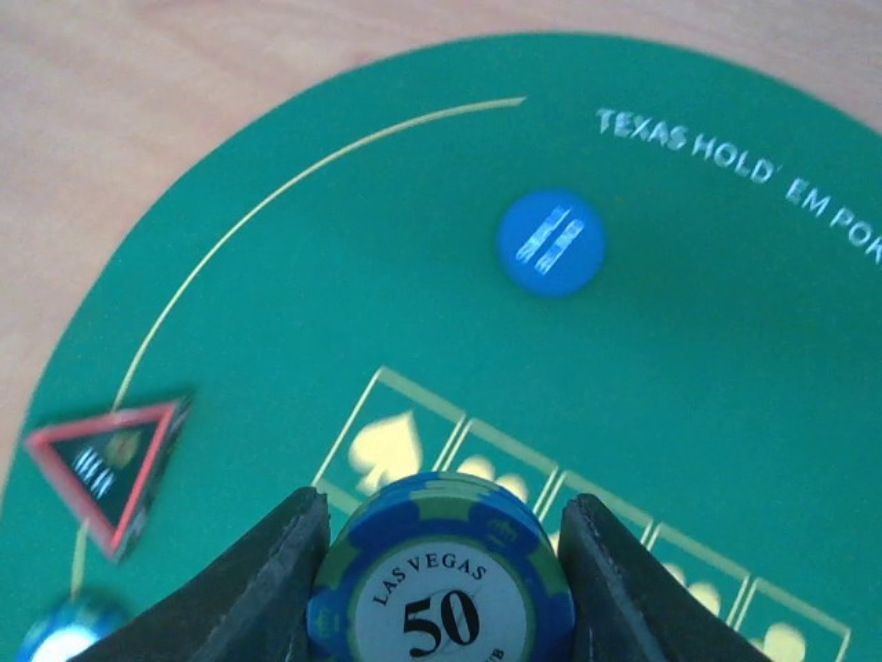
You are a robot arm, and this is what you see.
**Of the poker chip seen at (418, 575) and the blue small-blind disc seen at (553, 242), which one is farther from the camera?**
The blue small-blind disc.

**Could you tell me the width of the blue small-blind disc seen at (553, 242)?**
48 mm.

